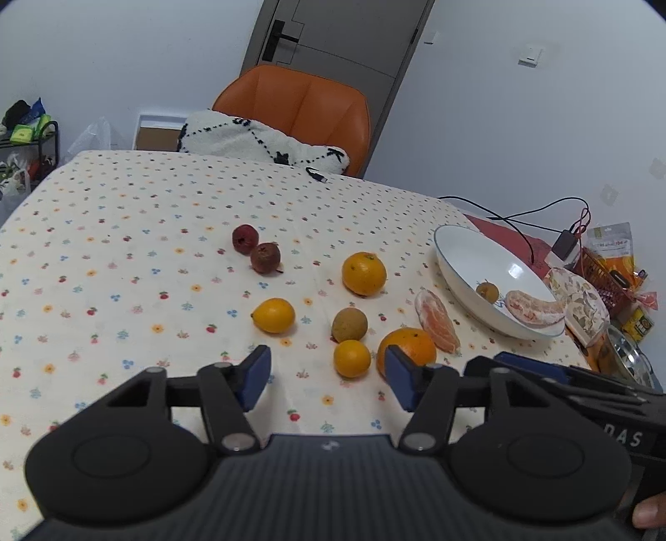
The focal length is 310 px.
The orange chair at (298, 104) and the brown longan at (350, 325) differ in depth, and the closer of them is the brown longan.
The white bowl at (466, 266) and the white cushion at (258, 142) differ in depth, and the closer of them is the white bowl.
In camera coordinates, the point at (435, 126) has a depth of 133 centimetres.
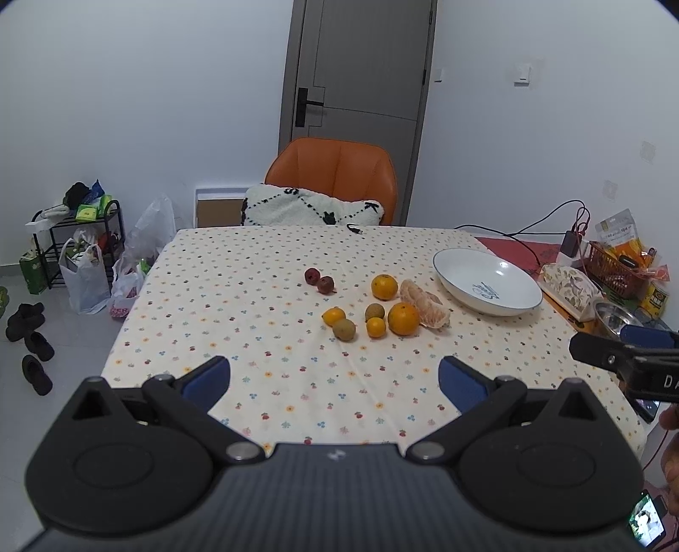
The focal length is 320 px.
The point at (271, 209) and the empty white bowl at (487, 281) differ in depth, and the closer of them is the empty white bowl at (487, 281).
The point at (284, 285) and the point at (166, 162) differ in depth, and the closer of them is the point at (284, 285).
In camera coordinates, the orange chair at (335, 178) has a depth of 115 centimetres.
